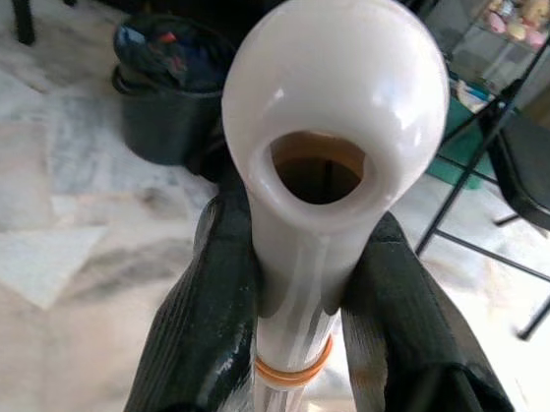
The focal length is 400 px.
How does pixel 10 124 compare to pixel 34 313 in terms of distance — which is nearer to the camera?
pixel 34 313

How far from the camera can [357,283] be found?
80 mm

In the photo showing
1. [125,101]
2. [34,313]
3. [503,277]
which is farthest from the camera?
[503,277]

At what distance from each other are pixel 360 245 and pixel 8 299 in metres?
0.875

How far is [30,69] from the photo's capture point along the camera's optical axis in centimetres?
104.8

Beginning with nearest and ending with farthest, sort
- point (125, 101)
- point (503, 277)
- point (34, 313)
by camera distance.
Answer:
point (34, 313) < point (125, 101) < point (503, 277)

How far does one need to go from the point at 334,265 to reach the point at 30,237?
0.908 m

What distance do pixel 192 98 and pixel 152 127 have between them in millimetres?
133

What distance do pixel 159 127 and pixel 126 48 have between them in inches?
6.90

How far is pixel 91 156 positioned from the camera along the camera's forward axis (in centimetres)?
95.5

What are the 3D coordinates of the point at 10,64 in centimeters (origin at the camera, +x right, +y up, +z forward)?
(-69.7, 37.3, 103.4)

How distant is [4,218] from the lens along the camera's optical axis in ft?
2.690

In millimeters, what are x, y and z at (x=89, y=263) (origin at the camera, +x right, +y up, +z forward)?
(-386, -119, 823)

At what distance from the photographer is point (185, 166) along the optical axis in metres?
1.034

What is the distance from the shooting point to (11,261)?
2.575 ft

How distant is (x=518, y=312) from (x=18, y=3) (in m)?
1.589

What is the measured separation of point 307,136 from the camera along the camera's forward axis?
65 mm

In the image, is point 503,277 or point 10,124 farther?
point 503,277

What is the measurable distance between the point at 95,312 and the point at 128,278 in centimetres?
8.9

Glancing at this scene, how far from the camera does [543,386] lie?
1041mm

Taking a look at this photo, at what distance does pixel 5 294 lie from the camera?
29.62 inches

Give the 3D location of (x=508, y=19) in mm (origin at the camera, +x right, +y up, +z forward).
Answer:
(727, 584, 1263)

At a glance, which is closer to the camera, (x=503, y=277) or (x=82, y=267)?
(x=82, y=267)
